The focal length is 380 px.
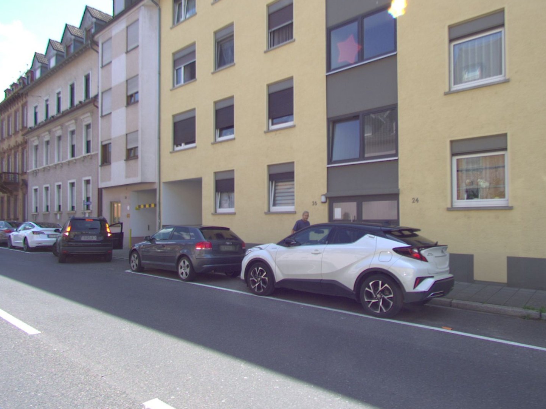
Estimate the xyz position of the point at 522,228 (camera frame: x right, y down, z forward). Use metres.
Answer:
(5.37, 0.50, 8.06)

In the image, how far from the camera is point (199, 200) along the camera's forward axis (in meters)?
19.0

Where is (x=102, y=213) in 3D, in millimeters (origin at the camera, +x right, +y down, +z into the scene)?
(-9648, 517, 21401)

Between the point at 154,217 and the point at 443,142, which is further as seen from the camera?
the point at 154,217

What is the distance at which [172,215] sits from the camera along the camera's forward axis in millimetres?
17823

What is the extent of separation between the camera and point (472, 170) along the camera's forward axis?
361 inches

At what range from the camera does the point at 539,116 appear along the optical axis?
26.0 ft

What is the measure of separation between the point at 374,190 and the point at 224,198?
6625 millimetres

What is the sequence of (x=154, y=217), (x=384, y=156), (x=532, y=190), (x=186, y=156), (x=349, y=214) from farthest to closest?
(x=154, y=217) → (x=186, y=156) → (x=349, y=214) → (x=384, y=156) → (x=532, y=190)

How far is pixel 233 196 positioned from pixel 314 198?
11.9 feet

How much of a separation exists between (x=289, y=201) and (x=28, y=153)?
27.2 meters

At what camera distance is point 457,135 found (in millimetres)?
8988

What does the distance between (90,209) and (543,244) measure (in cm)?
2267

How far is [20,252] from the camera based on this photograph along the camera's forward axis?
1834 cm

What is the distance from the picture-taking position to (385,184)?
33.6ft

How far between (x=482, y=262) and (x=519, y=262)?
2.54ft

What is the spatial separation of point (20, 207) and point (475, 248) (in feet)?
115

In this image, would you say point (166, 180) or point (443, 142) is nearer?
point (443, 142)

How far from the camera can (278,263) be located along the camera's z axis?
732cm

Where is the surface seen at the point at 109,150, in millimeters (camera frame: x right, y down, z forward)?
(-8803, -2845, 20356)

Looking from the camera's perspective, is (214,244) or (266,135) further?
(266,135)

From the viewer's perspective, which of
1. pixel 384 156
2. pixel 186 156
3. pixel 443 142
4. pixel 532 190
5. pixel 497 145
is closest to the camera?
pixel 532 190

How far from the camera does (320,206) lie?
11.6m
